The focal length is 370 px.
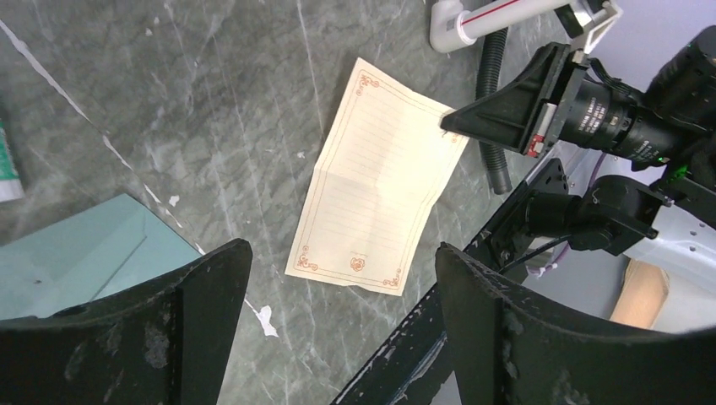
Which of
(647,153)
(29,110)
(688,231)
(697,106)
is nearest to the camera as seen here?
(29,110)

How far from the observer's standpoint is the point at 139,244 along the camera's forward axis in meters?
0.265

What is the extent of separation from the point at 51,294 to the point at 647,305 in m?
1.047

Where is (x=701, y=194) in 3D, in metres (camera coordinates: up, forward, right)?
(0.009, 0.301, 0.287)

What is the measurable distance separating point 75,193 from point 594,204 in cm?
50.4

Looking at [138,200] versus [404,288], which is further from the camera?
[404,288]

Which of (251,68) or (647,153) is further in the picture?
(647,153)

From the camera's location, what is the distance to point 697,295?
92.8cm

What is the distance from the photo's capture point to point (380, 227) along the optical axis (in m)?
0.388

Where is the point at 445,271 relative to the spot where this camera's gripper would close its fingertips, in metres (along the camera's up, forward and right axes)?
(-0.007, -0.018, 0.038)

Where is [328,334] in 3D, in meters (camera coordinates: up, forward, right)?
(-0.130, 0.365, -0.029)

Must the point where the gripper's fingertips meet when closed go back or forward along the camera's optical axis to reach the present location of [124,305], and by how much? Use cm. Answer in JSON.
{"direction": "back", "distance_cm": 6.9}

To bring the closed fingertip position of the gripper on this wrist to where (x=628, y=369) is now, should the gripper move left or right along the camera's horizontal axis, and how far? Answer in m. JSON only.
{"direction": "right", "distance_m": 0.042}

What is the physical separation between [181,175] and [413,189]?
0.767 feet

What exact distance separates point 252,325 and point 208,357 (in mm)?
227

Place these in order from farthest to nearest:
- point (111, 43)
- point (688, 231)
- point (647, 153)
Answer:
1. point (688, 231)
2. point (647, 153)
3. point (111, 43)

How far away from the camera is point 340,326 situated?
0.373 meters

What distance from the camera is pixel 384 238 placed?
0.392 metres

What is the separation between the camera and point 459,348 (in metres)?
0.114

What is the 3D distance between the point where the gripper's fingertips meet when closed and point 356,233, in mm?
224

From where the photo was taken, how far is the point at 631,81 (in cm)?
59.6

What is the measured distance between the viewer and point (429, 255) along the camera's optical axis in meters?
0.435

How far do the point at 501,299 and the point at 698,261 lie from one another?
0.437m

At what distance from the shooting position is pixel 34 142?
230 mm

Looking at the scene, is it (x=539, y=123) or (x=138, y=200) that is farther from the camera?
(x=539, y=123)

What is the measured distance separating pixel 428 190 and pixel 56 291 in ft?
1.109

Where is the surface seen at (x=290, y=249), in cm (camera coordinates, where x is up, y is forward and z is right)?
(-4.1, 33.5, -6.1)
